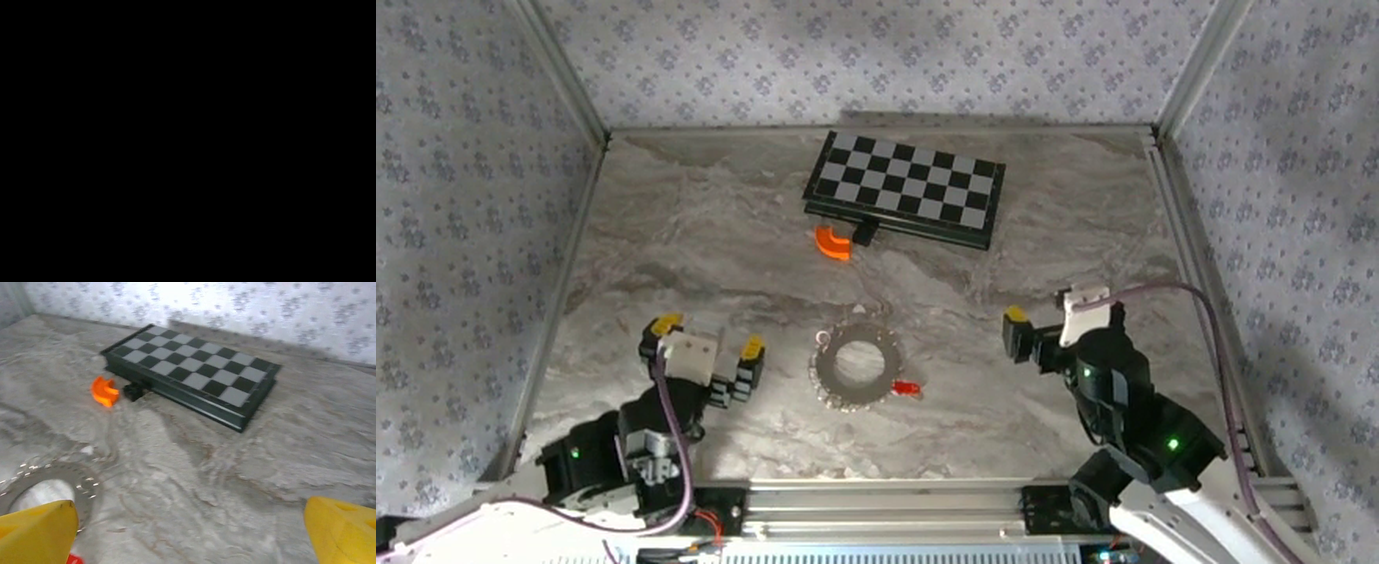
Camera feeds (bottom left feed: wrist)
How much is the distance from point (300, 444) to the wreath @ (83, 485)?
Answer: 35.1 cm
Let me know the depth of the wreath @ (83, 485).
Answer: 33.6 cm
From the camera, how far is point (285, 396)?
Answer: 46.5 cm
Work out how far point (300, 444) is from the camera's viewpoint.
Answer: 38.3 cm
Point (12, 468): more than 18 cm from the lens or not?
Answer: yes
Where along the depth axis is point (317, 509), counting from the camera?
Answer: 8.6 cm
